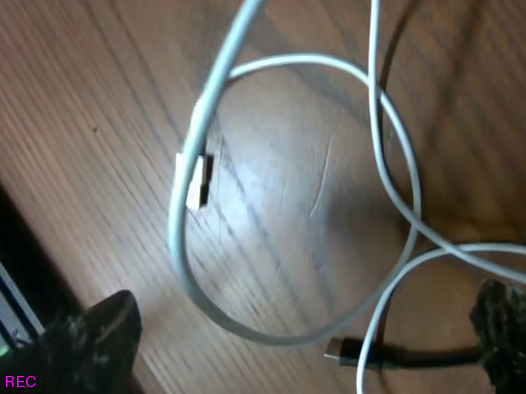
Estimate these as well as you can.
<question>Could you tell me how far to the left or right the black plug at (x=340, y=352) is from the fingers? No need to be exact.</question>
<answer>Right by 20 mm</answer>
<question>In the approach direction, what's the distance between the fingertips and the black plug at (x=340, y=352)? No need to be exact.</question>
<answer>50 mm</answer>
